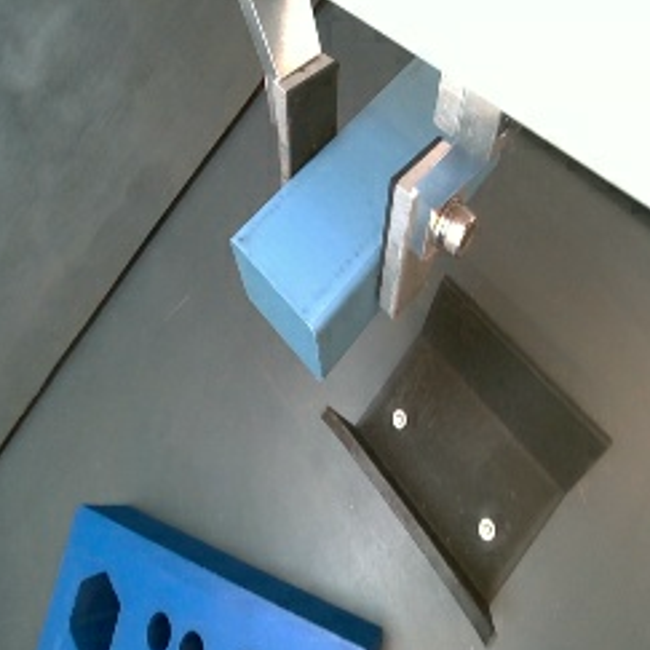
(1) Find the distance between the spot at (145,490) and the camera. In millimetres, please.
Solution: 358 millimetres.
(2) Find the distance between the spot at (113,49) and the camera. In millimetres, please.
Solution: 368 millimetres.
(3) Find the distance between the spot at (571,431) and the camera. In millimetres, please.
Solution: 244 millimetres.
(4) Find the distance between the spot at (9,490) and the camera. In millimetres, please.
Solution: 404 millimetres.
(5) Find the distance between the spot at (536,349) and the camera. In millimetres, please.
Solution: 289 millimetres.
(6) Find the distance between the spot at (308,517) and the camera. In millimetres, please.
Solution: 311 millimetres.
(7) What distance separates the spot at (397,215) from the camera (millimetres)?
Solution: 118 millimetres.
(8) Measure the straight-line distance from the spot at (397,215) to the spot at (113,49). In millimetres, please.
Solution: 364 millimetres.
